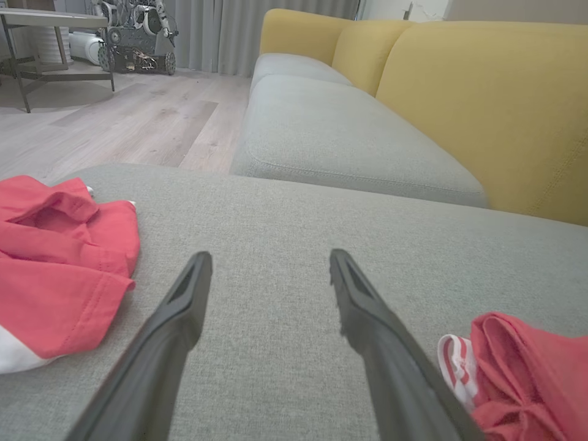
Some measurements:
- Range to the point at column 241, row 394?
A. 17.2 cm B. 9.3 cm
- A
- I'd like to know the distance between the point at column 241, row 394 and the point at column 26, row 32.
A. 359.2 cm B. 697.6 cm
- A
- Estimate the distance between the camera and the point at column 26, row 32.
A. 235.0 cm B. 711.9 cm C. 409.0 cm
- A
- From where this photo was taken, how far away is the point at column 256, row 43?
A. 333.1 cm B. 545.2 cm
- A
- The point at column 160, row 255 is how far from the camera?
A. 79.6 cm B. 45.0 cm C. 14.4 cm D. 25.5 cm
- D
